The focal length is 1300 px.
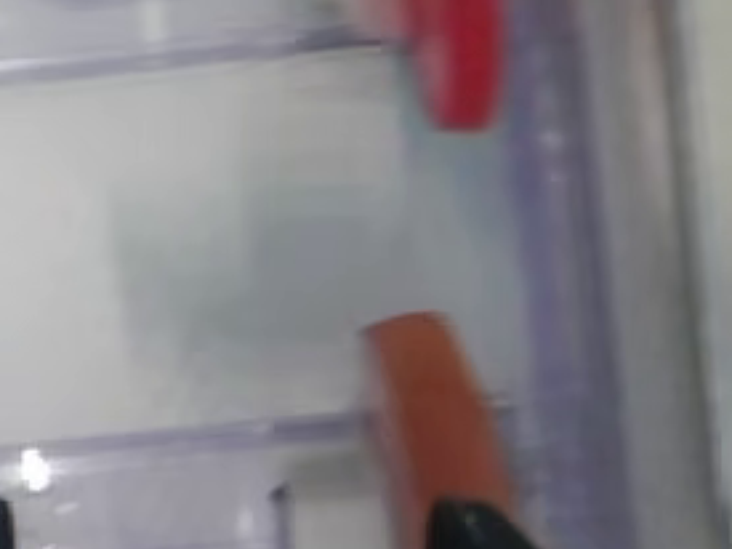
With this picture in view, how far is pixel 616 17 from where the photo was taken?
0.288m

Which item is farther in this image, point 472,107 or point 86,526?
point 86,526

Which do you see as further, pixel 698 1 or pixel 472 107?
pixel 698 1

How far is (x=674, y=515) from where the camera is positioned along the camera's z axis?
0.993 feet

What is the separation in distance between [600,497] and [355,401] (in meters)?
0.058

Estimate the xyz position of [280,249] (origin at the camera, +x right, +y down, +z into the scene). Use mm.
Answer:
(-19, -6, 288)

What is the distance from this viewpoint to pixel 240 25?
28.1 centimetres

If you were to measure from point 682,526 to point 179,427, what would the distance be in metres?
0.114

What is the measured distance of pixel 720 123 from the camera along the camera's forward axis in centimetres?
29.2

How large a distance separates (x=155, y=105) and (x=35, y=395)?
7.1cm

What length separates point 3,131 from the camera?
0.920 feet

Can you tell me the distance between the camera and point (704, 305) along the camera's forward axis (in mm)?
297

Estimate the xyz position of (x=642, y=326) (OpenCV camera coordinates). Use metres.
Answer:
(0.060, 0.011, 0.297)

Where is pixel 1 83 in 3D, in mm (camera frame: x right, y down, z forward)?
(-80, -42, 279)

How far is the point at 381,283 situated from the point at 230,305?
34 millimetres

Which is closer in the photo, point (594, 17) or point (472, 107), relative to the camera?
point (472, 107)

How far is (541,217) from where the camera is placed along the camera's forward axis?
29.3cm

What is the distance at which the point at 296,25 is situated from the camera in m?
0.282

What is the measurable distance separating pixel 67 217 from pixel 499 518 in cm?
18.8

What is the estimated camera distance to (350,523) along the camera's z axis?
11.68 inches

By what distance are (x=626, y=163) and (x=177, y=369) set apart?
0.355 feet
